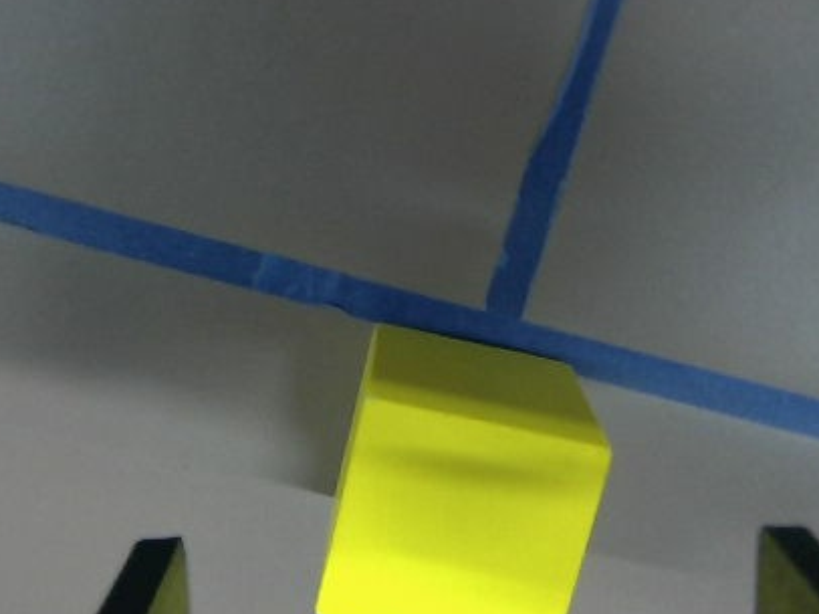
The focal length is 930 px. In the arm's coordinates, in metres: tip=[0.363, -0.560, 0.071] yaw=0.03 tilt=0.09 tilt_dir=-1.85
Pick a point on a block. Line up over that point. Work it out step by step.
Block: at (479, 455)
Spot straight below the gripper: (459, 488)
Gap right in the image: about 0.004 m
Gap up in the image: about 0.007 m
Image right, in the arm's axes = (cos(yaw), sin(yaw)) = (cos(0.03), sin(0.03)) = (1.000, 0.030)
Image up, in the arm's axes = (-sin(yaw), cos(yaw)) = (-0.030, 1.000)
Move = gap right * image right + gap up * image up = 0.004 * (1.000, 0.030) + 0.007 * (-0.030, 1.000) = (0.004, 0.007) m
New position = tip + move = (0.363, -0.560) + (0.004, 0.007) = (0.367, -0.553) m
Distance to move = sqrt(0.004^2 + 0.007^2) = 0.008 m
Lined up already (within 0.02 m)? 0.008 < 0.02, so yes
